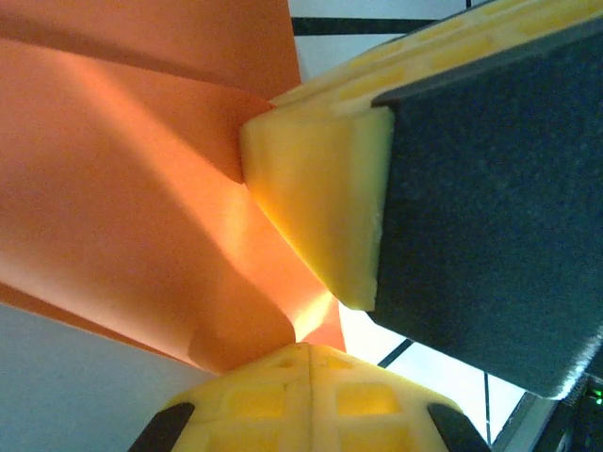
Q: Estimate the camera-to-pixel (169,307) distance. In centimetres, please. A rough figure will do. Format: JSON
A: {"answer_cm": 7}
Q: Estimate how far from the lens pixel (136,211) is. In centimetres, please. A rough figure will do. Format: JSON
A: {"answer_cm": 7}
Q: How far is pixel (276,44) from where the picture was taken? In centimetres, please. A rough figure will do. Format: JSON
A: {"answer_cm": 8}
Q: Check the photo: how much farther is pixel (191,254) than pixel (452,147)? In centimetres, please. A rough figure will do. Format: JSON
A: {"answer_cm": 3}
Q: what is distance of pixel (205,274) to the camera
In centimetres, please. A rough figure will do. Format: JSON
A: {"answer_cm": 8}
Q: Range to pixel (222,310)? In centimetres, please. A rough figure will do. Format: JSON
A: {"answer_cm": 8}
